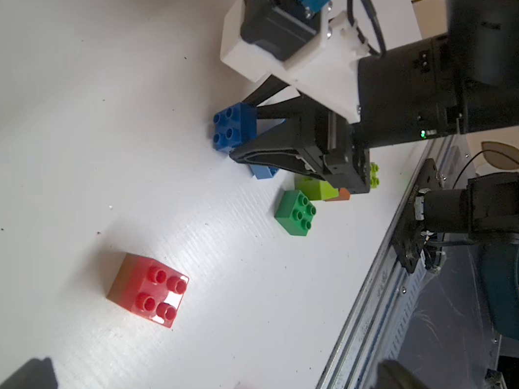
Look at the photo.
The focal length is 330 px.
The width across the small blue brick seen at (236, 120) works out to 4.1 cm.
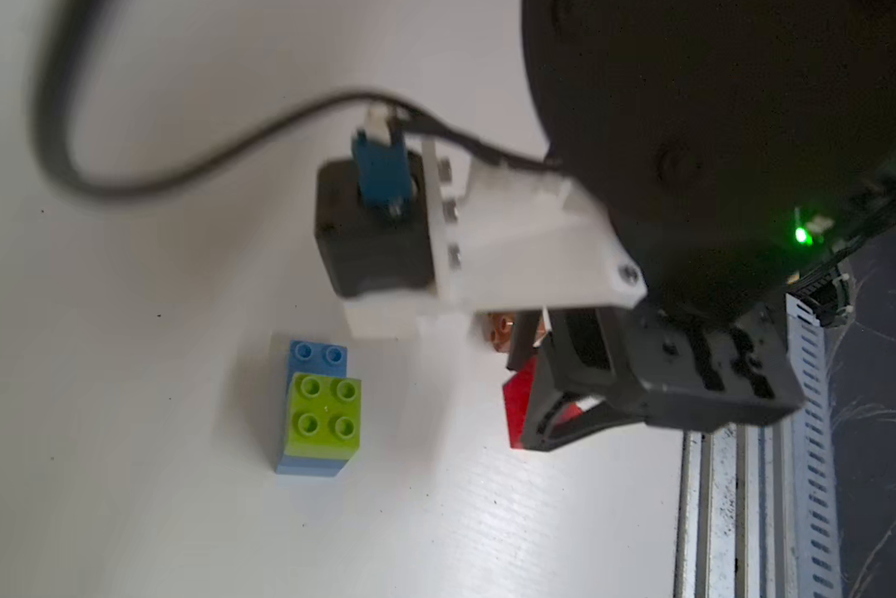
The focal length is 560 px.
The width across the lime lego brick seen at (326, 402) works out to 3.5 cm.
